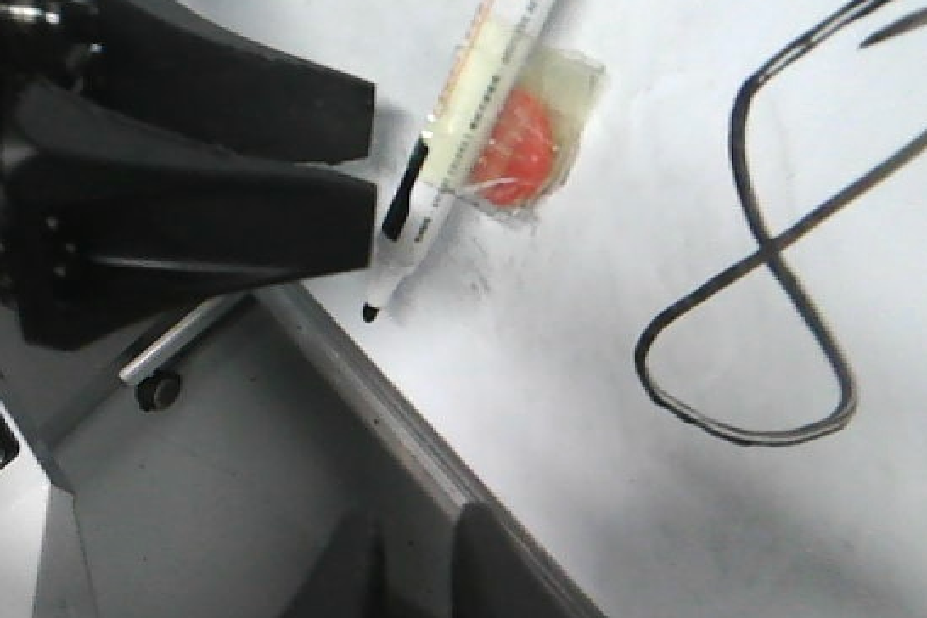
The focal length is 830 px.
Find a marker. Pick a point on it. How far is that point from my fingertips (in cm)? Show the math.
Where the fingertips would meet: pixel (417, 569), depth ≈ 11.7 cm
Marker: pixel (516, 5), depth ≈ 19.9 cm
Ahead = object depth - fingertip depth = 19.9 - 11.7 = 8.2 cm
Right of the fingertips ≈ 2.4 cm
Down from the fingertips ≈ -11.2 cm
Straight-line distance = √(ahead² + right² + down²) = √(8.2² + 2.4² + (-11.2)²) = 14.1 cm
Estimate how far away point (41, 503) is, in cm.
43.1
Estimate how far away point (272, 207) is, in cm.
18.6
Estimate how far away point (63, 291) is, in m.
0.188
